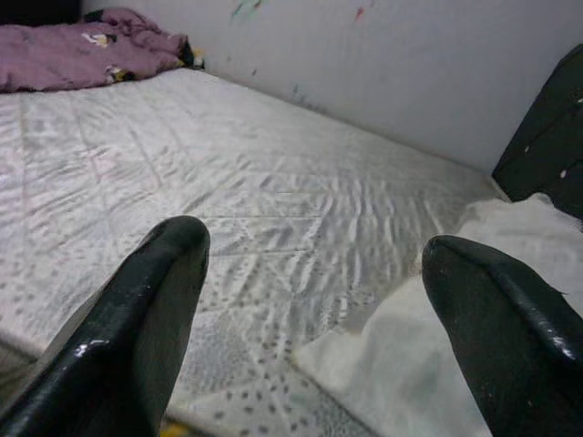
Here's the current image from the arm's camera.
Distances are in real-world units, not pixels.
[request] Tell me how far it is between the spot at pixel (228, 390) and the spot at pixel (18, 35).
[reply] Just about 123.9 cm.
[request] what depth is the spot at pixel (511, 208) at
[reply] 67.4 cm or so.
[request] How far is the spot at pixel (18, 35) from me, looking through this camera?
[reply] Approximately 107.1 cm.
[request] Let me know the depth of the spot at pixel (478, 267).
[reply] Its depth is about 7.8 cm.
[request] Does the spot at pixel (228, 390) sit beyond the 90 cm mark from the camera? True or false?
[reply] False
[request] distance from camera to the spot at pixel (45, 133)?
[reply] 68.9 cm, roughly.
